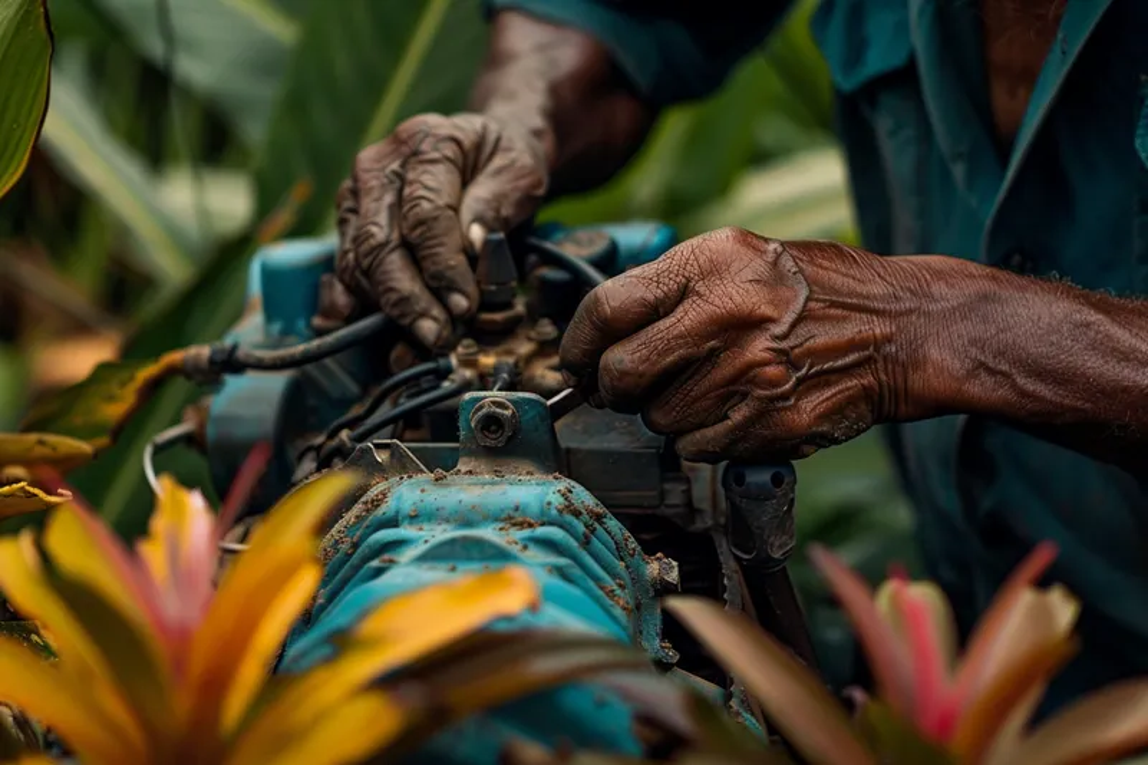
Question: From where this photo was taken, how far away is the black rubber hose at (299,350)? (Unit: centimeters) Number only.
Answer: 91.0

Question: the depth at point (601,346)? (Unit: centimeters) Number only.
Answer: 83.3

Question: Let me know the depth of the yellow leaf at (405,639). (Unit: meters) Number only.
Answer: 0.609

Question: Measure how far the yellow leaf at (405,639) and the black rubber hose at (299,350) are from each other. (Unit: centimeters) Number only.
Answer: 31.7

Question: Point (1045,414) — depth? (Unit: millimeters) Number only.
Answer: 881

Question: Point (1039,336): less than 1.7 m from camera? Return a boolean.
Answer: True

